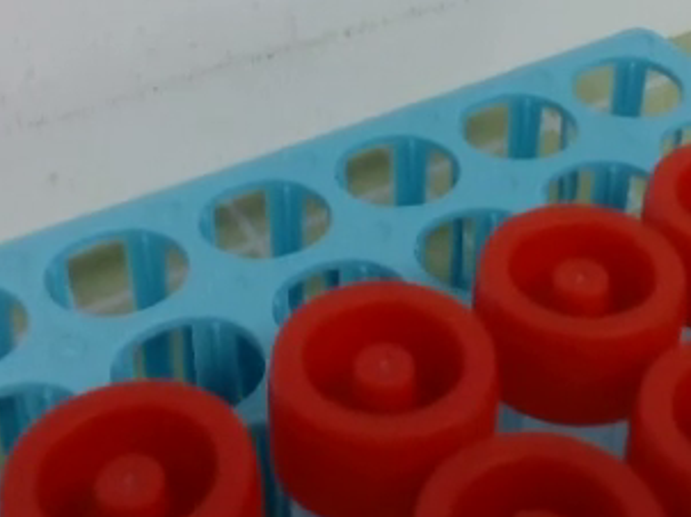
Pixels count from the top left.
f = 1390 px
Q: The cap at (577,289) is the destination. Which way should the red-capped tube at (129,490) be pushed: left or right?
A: right
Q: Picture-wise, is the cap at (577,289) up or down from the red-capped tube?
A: up
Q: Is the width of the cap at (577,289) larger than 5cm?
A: no
